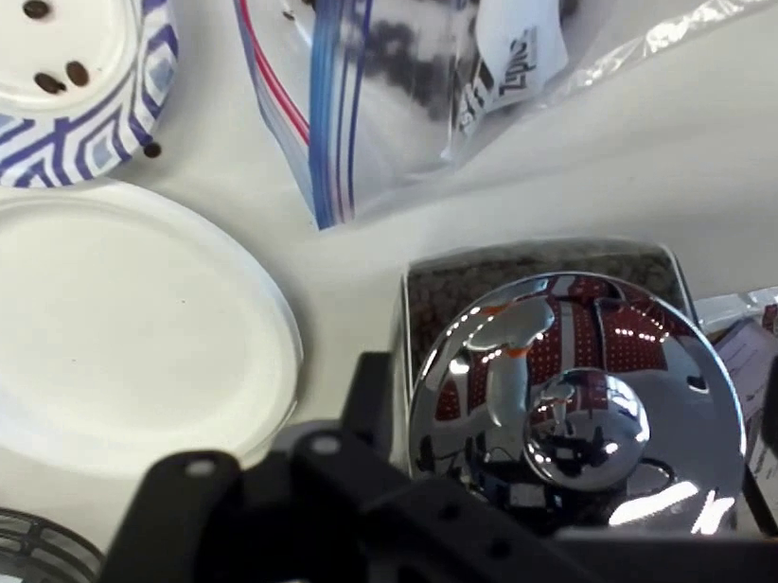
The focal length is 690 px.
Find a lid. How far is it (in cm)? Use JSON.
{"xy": [577, 406], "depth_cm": 25.9}
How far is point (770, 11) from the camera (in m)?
0.323
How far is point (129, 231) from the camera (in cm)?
37.4
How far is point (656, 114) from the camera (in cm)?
35.1
